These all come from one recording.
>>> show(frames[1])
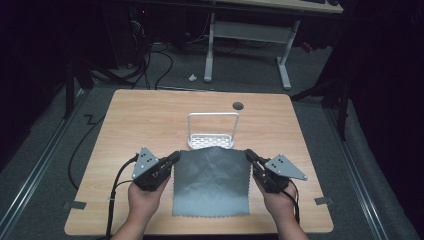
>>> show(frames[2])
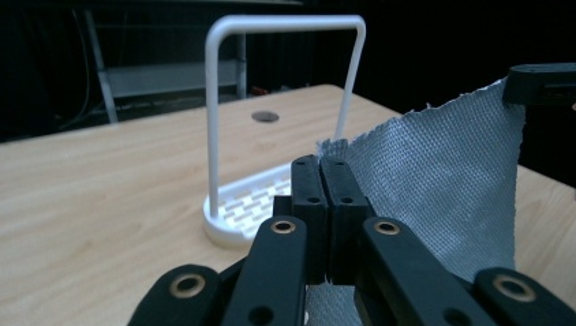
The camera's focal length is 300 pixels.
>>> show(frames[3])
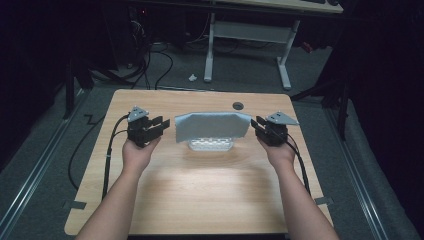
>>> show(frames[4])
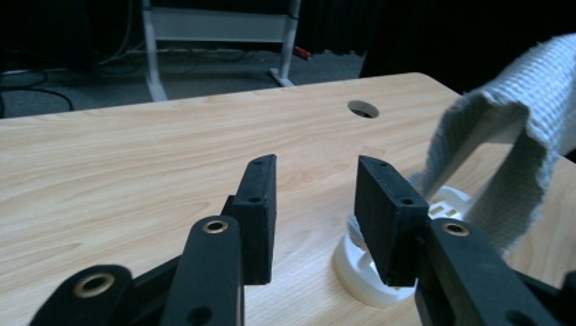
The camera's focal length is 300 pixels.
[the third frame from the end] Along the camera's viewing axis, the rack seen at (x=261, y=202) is 31.3 centimetres out.
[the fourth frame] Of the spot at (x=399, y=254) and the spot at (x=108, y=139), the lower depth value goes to the spot at (x=399, y=254).
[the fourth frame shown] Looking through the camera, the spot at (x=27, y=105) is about 125.0 centimetres away.
